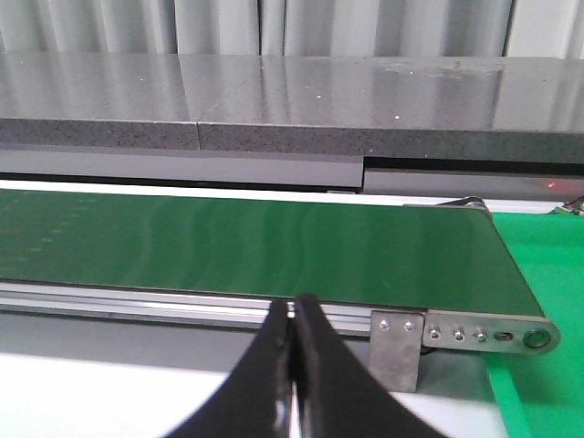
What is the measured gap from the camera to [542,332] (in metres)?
0.285

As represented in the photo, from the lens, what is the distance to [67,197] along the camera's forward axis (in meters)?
0.452

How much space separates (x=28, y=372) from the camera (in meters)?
0.343

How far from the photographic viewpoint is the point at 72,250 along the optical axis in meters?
0.364

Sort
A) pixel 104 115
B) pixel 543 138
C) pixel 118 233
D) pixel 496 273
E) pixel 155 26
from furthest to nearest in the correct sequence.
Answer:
1. pixel 155 26
2. pixel 104 115
3. pixel 543 138
4. pixel 118 233
5. pixel 496 273

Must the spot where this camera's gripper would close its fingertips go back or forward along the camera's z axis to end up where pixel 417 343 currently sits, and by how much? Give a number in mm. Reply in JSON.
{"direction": "forward", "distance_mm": 184}

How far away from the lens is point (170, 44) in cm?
120.3

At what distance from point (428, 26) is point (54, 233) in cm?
101.7

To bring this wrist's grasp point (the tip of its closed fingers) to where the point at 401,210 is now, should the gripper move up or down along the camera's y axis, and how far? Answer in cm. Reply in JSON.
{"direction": "up", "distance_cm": 3.0}

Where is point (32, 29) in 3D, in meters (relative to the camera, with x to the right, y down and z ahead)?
(-0.701, -0.488, 1.238)

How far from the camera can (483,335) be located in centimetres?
28.9

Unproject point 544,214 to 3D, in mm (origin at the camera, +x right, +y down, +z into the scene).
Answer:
(276, 7, 491)

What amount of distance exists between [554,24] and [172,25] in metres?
0.934

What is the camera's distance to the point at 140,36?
1212mm

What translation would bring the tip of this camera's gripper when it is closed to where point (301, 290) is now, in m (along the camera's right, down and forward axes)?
(0.006, 0.026, 0.199)

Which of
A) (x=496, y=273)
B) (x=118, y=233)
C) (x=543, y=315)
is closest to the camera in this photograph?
(x=543, y=315)

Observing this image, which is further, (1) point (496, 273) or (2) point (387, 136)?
(2) point (387, 136)

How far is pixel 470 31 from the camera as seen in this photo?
3.655 feet

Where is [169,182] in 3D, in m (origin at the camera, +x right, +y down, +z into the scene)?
(-0.175, -0.037, 0.658)

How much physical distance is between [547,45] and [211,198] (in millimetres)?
1001

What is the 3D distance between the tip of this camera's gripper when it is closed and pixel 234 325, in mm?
218

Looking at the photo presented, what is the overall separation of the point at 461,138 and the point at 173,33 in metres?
0.908

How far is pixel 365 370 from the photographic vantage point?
79 mm

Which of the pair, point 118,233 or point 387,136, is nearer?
point 118,233

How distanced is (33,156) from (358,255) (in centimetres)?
53.7

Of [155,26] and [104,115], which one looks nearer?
[104,115]
